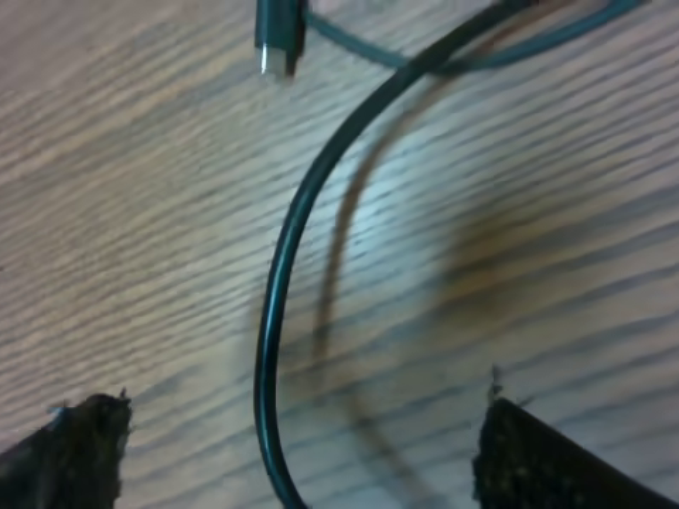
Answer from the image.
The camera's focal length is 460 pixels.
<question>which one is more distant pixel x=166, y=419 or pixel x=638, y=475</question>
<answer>pixel x=166, y=419</answer>
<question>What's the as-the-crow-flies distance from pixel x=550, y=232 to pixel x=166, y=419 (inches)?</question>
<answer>roughly 5.5 inches</answer>
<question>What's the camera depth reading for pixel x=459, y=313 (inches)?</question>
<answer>roughly 5.4 inches</answer>
